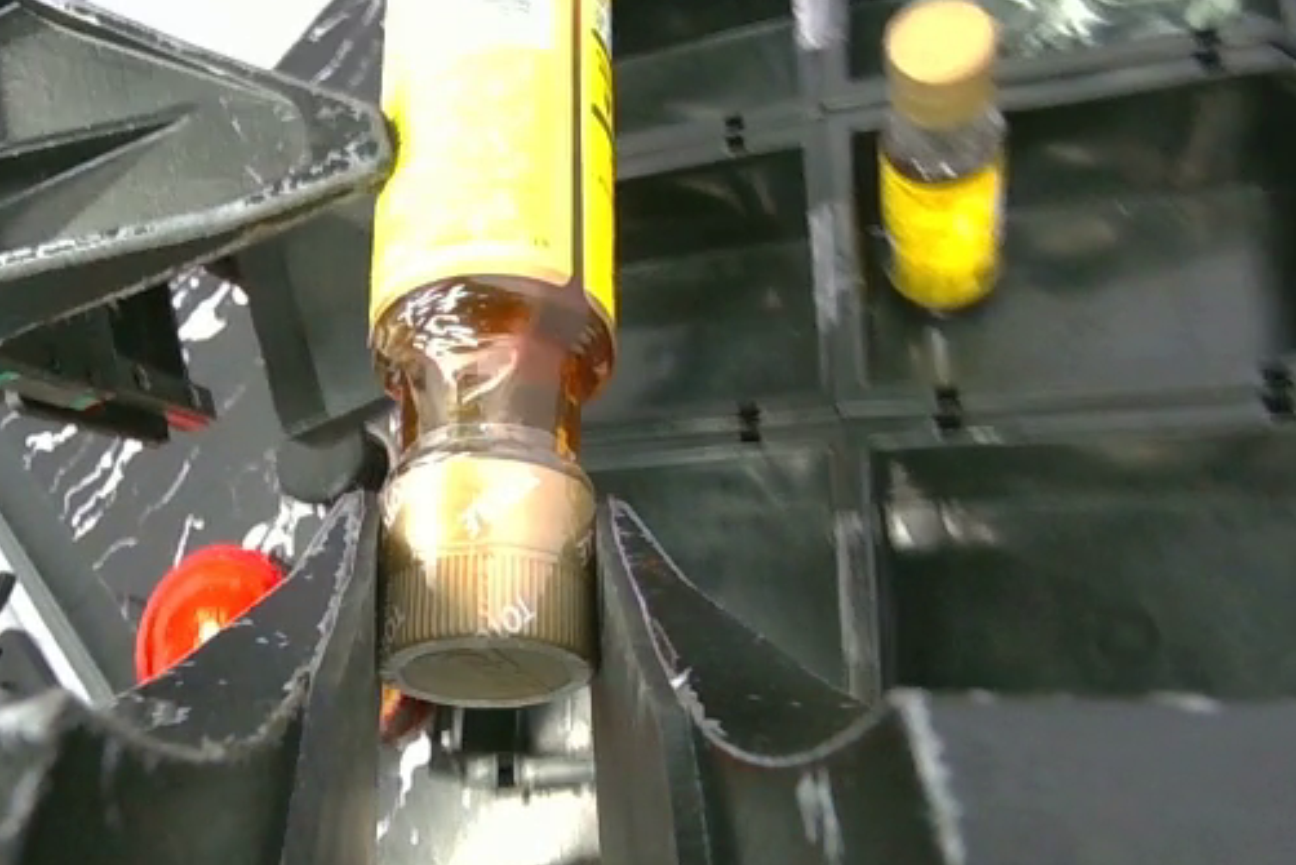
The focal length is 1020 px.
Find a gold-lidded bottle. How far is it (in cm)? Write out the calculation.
Position in the image: (494, 205)
Edges: (373, 289), (613, 289)
Span in the image = 613 − 373 = 240 px
Real span ≈ 3.6 cm
Distance = focal length × real span / span in the image = 1020 × 3.6 / 240 = 15.3 cm
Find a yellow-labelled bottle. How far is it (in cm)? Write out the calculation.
Position in the image: (943, 135)
Edges: (881, 154), (1002, 154)
Span in the image = 1002 − 881 = 121 px
Real span ≈ 3.7 cm
Distance = focal length × real span / span in the image = 1020 × 3.7 / 121 = 31.2 cm
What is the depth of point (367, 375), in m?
0.256
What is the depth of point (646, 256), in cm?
47.2
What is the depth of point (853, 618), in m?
0.316
